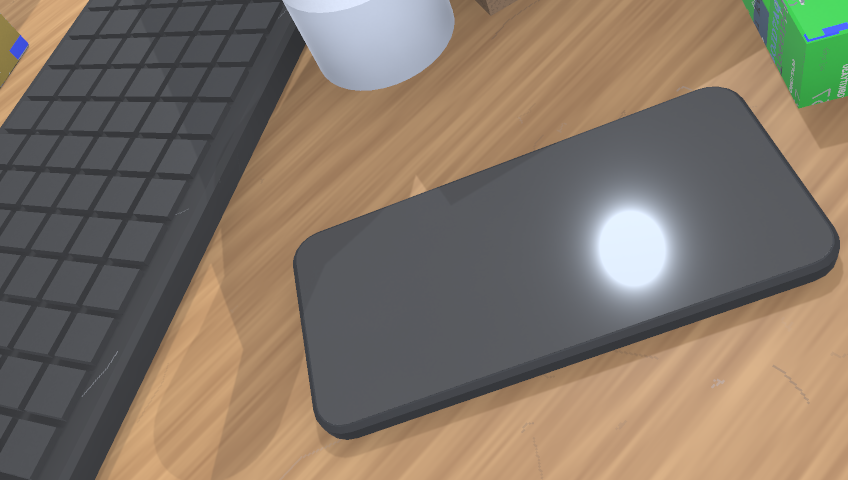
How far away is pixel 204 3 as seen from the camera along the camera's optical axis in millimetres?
349

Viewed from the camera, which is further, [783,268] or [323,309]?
[323,309]

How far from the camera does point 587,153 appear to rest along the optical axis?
0.814 ft

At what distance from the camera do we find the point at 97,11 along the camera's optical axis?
37.0cm

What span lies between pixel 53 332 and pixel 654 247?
197mm

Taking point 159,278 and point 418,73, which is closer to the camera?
point 159,278

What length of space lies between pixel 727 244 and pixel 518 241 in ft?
0.20

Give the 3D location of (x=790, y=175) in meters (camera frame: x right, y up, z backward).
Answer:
(0.105, 0.018, -0.222)

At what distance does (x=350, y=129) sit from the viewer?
29.9 cm

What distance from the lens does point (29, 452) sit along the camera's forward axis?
23.6 centimetres

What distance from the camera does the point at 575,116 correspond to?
0.27 metres

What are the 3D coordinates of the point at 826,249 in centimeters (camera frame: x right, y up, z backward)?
(10.7, -0.3, -20.7)

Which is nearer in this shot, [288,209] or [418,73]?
[288,209]

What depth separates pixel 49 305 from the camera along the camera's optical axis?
10.77 inches

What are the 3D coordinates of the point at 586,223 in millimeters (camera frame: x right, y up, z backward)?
(49, 5, -234)

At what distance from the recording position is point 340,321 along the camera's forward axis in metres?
0.24

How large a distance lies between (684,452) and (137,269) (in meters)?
0.18

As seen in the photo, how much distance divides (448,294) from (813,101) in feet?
0.42

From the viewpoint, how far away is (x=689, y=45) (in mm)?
272

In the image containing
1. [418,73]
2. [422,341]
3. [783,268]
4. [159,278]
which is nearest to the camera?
[783,268]

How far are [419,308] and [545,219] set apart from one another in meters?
0.05

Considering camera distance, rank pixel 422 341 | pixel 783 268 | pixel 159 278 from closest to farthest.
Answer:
pixel 783 268
pixel 422 341
pixel 159 278

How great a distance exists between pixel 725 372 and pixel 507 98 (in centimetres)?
12.6
